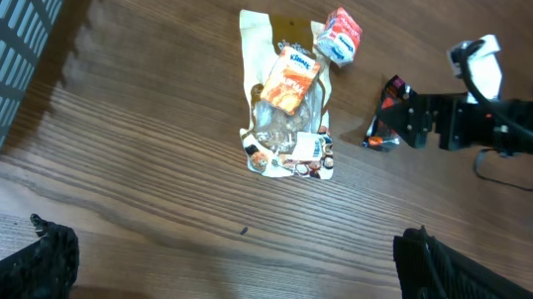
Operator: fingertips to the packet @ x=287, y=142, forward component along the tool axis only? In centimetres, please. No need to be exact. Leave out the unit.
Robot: 31
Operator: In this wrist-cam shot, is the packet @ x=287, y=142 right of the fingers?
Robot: Yes.
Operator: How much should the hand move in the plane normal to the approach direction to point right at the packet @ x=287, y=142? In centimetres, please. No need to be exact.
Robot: right: 7 / down: 13
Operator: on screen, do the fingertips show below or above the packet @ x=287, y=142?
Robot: Below.
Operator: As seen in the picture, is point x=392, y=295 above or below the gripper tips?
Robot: Below.
